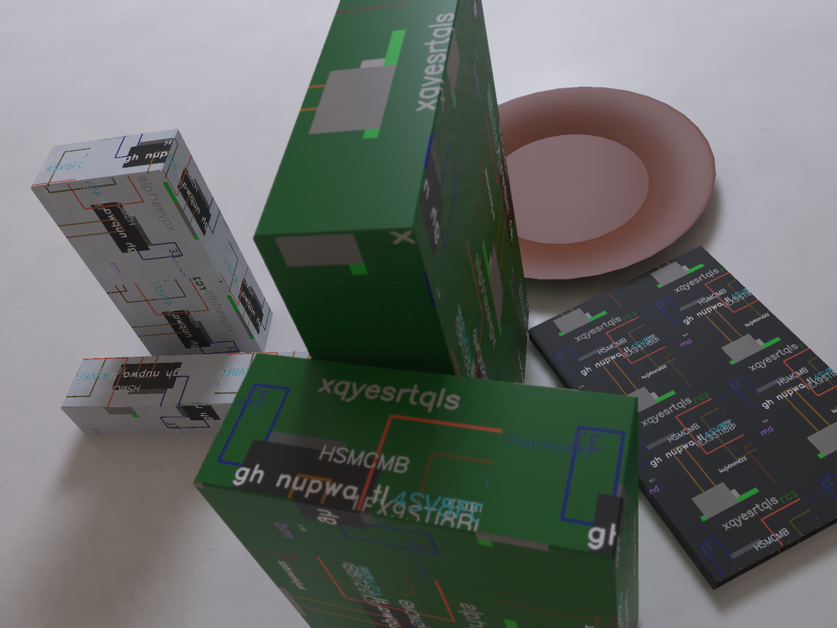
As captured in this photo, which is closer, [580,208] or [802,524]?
[802,524]

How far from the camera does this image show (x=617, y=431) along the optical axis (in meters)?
0.274

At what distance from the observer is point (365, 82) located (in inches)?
12.63

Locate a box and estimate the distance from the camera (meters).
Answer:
(400, 199), 0.272 meters

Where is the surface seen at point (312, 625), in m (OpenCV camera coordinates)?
(-0.051, 0.150, 0.399)

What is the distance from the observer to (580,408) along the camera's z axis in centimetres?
28.2

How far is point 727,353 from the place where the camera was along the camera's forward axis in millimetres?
513

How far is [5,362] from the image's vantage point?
65.3 cm

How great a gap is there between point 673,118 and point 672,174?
60 mm

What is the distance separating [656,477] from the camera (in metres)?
0.470

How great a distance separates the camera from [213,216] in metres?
0.538

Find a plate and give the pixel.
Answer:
[601, 178]

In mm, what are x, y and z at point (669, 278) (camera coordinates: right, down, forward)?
(170, -24, 561)

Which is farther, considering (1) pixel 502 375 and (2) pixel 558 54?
(2) pixel 558 54

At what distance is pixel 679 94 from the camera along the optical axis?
700mm

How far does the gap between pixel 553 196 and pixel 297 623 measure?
14.32 inches

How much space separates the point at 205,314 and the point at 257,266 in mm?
106

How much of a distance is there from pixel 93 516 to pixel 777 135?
572mm
